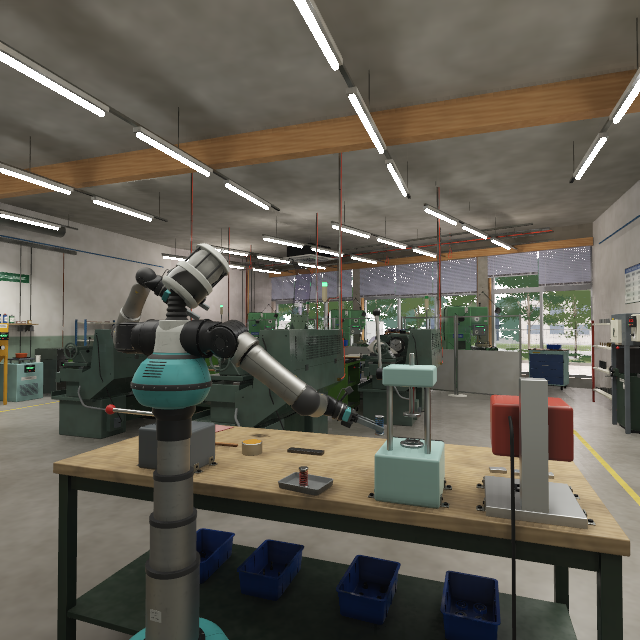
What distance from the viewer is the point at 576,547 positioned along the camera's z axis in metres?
1.191

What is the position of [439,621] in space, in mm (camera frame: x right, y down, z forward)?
(465, 1173, 1738)

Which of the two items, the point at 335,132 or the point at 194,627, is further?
the point at 335,132

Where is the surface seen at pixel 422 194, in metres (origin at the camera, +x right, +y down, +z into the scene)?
(1.828, -2.239, 7.970)

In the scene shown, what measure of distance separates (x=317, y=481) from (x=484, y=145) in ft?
18.241

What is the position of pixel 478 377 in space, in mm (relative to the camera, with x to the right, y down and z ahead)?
(3119, 1132, 8794)

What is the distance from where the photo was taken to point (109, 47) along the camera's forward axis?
3.798 metres

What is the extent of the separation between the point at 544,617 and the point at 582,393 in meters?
8.889

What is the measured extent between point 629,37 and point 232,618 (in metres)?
4.912

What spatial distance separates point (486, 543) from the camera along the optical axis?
4.242ft

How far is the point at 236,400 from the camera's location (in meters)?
3.937

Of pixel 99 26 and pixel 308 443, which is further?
pixel 99 26

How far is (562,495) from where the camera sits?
1.378 m

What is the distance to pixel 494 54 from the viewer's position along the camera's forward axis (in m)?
3.893

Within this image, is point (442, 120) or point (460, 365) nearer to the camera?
point (442, 120)

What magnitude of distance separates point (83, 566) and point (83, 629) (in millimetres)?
605

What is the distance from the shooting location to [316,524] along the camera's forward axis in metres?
1.466

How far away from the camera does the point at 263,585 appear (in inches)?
73.82

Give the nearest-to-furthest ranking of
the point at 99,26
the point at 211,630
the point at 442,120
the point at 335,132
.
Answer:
the point at 211,630 < the point at 99,26 < the point at 442,120 < the point at 335,132

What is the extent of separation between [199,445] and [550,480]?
1.298 m

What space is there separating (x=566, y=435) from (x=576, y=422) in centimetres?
611.2

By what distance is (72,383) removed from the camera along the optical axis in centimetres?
560.8

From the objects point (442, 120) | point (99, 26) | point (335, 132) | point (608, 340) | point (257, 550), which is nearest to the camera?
point (257, 550)
